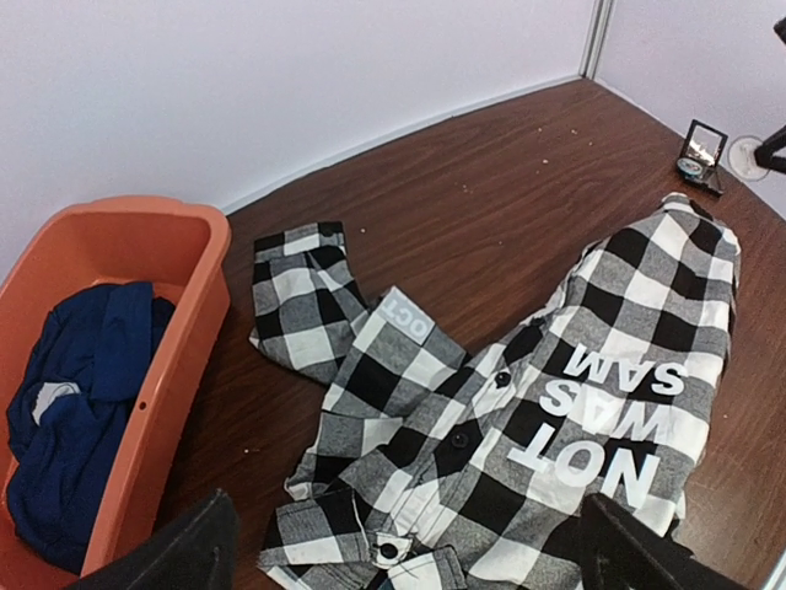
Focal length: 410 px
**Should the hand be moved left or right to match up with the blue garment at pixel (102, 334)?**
left

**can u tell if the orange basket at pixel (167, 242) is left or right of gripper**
left

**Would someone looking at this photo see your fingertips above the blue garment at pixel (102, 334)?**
no

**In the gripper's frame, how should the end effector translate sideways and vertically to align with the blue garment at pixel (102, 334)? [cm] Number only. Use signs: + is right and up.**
(-29.8, -7.4)

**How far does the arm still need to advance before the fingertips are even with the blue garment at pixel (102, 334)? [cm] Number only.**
22.4

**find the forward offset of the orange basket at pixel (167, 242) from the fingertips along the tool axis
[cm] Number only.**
29.4

